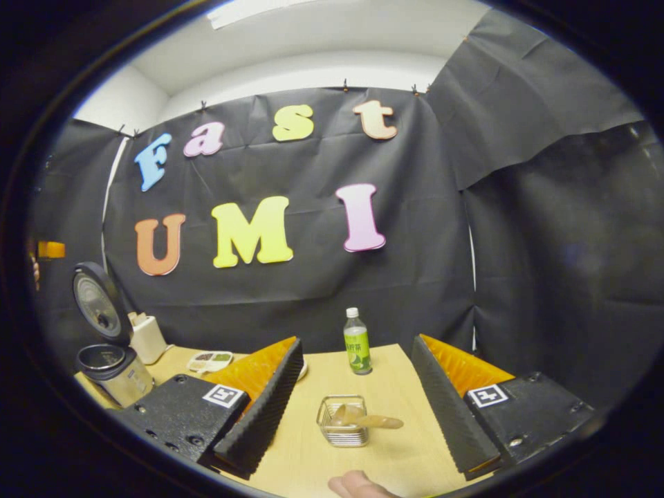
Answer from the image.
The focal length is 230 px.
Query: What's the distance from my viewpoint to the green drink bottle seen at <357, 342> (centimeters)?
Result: 52.2 cm
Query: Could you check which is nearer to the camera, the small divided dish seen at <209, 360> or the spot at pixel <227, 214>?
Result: the small divided dish seen at <209, 360>
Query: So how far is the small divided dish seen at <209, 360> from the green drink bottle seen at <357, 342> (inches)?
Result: 21.1 in
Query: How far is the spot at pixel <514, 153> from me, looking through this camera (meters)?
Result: 0.461 m
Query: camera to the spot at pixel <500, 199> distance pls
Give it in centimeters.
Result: 60.9 cm
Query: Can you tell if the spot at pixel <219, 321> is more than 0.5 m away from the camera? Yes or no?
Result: yes
